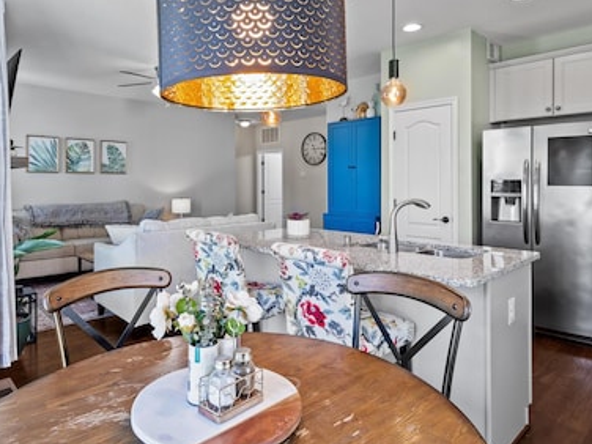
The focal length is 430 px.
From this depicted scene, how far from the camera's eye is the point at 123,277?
69.6 inches

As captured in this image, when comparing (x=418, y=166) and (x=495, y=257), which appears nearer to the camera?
(x=495, y=257)

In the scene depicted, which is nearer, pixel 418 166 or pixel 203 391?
pixel 203 391

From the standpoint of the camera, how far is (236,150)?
9.08 m

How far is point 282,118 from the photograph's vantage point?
7951mm

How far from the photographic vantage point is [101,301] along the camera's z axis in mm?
4099

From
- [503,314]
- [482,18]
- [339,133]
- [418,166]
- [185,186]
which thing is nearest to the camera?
[503,314]

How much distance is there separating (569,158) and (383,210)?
5.82ft

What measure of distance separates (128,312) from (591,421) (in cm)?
328

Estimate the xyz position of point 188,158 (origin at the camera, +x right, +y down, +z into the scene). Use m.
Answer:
(-2.05, -1.24, 7.96)

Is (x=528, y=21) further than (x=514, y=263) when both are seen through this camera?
Yes

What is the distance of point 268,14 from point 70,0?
9.93 ft

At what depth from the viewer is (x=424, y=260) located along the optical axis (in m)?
2.31

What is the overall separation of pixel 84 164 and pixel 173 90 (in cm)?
617

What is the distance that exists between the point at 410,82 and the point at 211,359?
385cm

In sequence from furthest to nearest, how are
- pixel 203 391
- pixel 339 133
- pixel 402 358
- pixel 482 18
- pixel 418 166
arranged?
pixel 339 133 → pixel 418 166 → pixel 482 18 → pixel 402 358 → pixel 203 391

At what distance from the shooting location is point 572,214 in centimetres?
357

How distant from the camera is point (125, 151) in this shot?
23.1 feet

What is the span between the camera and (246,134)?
9.07 m

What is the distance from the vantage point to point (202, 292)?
45.1 inches

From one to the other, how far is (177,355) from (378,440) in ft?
2.40

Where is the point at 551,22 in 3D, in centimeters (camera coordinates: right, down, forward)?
(220, -174, 370)

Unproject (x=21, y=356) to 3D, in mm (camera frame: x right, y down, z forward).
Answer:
(-2071, 989, 3272)
